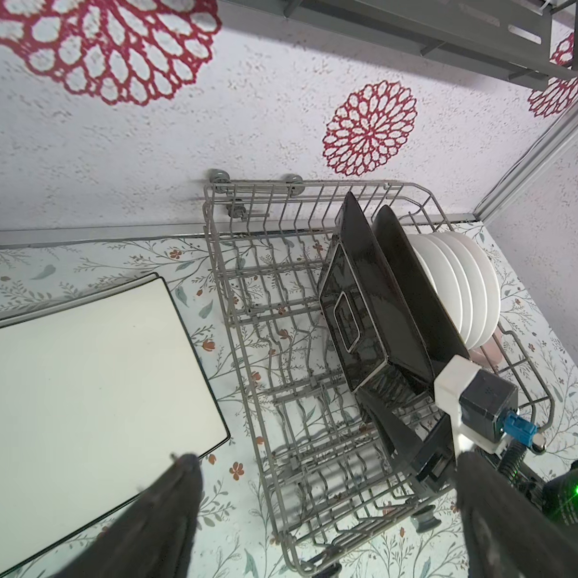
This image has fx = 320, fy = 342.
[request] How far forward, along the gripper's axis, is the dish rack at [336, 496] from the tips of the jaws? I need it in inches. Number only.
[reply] 7.4
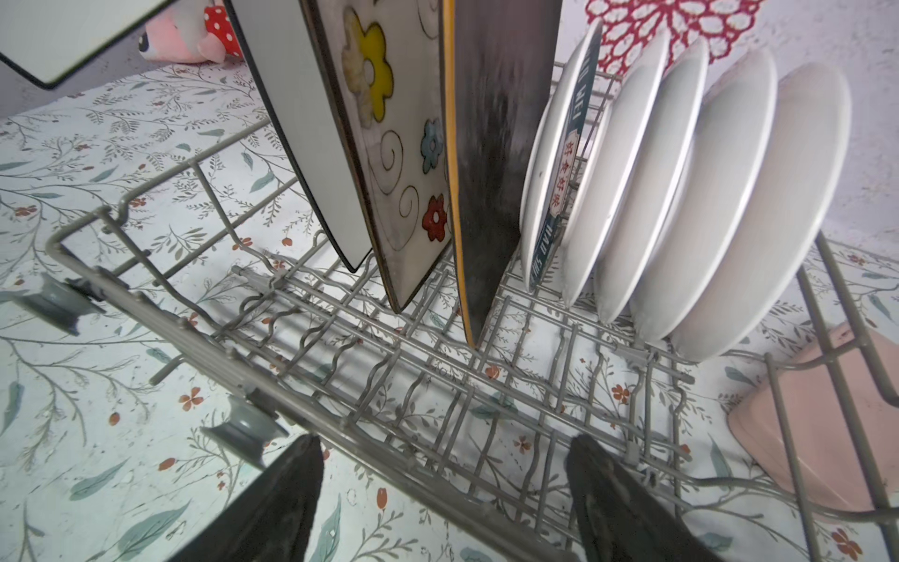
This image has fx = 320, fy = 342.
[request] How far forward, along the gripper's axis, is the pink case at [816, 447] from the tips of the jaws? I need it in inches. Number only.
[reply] 2.5
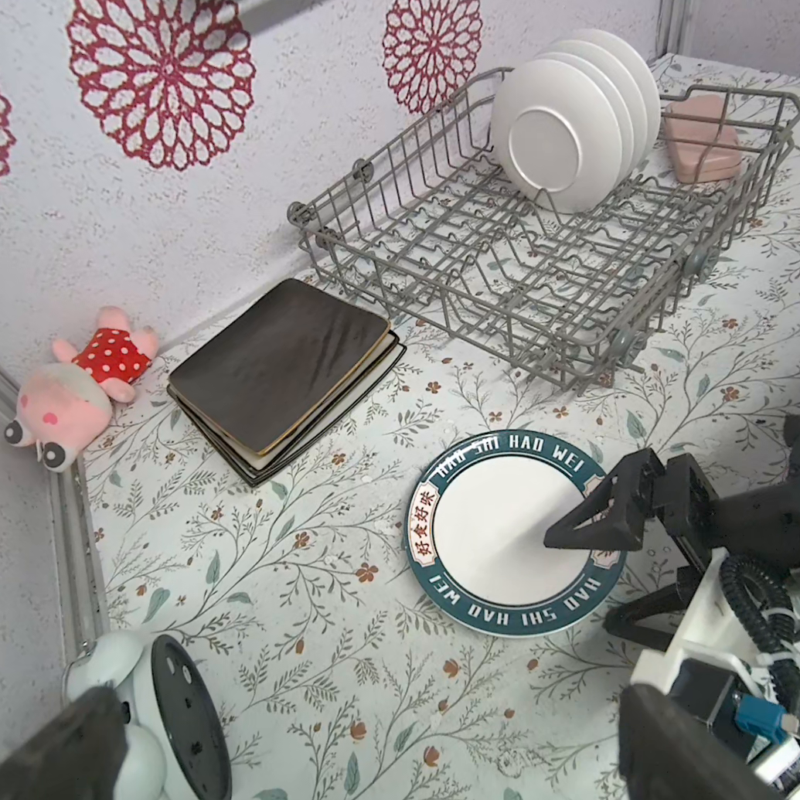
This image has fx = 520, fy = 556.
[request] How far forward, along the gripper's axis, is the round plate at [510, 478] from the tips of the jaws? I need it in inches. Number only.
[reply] 13.2
